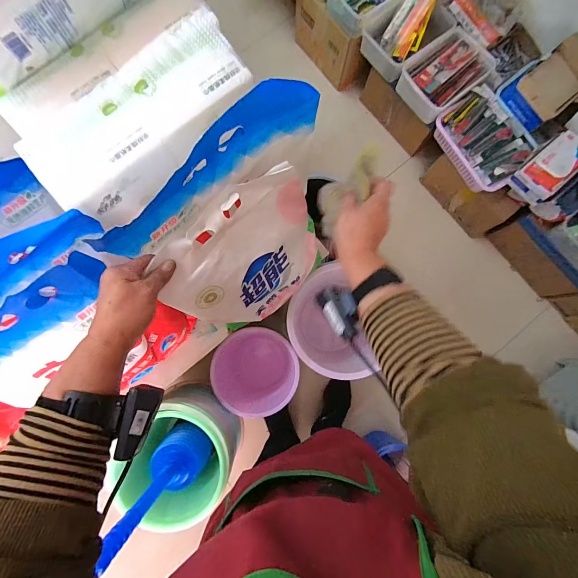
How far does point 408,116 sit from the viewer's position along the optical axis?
3.716 feet

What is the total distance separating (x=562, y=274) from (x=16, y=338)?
144.4 centimetres

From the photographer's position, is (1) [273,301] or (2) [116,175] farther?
(1) [273,301]

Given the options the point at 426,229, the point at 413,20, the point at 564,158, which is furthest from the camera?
the point at 426,229

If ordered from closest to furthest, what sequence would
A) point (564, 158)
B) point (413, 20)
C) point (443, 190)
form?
point (564, 158)
point (413, 20)
point (443, 190)

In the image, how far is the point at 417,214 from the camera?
4.423 ft

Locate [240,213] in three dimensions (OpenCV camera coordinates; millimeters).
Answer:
(-66, -102, 437)

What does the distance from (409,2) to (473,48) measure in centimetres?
25.3

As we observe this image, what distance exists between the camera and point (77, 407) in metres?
0.293

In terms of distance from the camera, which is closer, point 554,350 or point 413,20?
point 413,20

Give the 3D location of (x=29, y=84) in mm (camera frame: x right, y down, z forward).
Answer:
(-342, -269, 426)

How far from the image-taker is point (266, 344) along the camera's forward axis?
1.306m

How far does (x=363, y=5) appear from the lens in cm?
104.1

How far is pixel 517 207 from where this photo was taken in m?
1.055

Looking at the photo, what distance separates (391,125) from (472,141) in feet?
1.037

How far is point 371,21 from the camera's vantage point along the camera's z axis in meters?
1.045

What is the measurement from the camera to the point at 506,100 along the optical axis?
1.025 meters

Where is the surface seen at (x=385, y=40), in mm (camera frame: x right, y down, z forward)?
(314, -813, 1055)

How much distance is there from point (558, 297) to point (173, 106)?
1.358 metres

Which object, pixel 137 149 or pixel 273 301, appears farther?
pixel 273 301

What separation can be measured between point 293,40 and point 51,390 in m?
1.525

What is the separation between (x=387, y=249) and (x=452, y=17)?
83.0 centimetres

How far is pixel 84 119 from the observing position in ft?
1.383
